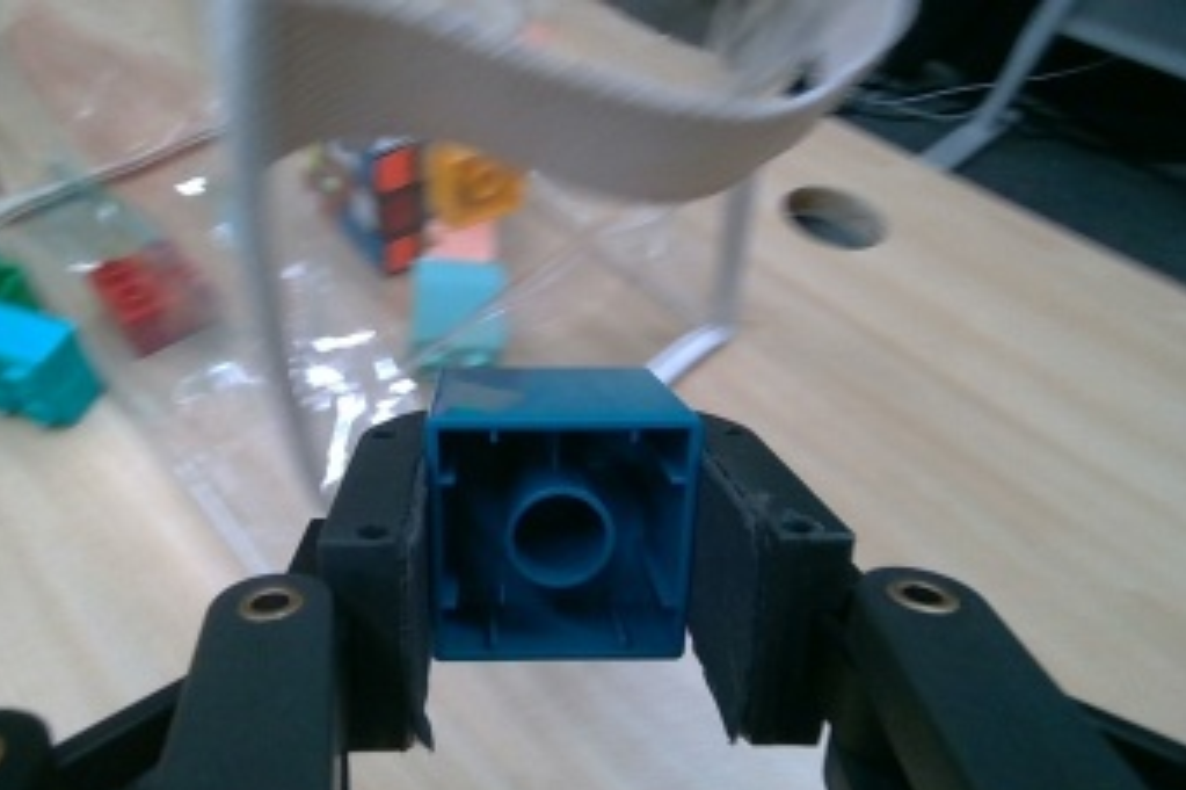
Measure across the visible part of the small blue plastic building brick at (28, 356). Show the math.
Actual span ~ 3.4 cm
Edge pixels: (12, 411), (41, 314)
Apparent span = sqrt((41 - 12)**2 + (411 - 314)**2) = 101 px
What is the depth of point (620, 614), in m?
0.095
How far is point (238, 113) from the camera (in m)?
0.090
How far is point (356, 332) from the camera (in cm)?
29.3
